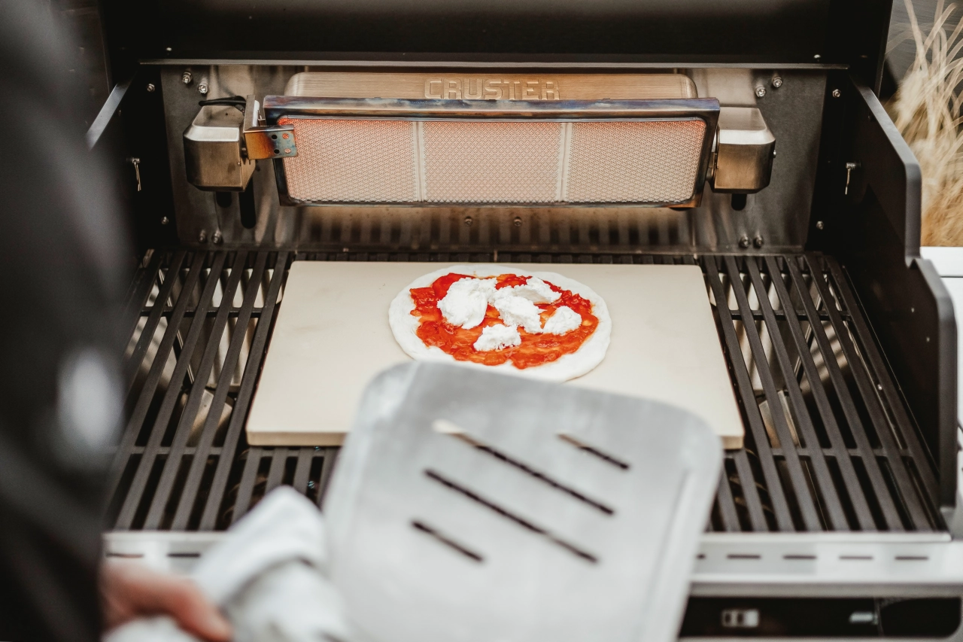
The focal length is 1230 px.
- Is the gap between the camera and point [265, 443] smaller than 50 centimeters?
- no
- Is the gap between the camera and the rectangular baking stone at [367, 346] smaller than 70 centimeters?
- no
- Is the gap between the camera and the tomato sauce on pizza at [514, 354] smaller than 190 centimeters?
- yes
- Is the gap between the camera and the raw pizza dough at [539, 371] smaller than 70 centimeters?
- no
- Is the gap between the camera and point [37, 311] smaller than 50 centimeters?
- no
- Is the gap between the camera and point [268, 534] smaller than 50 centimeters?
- no
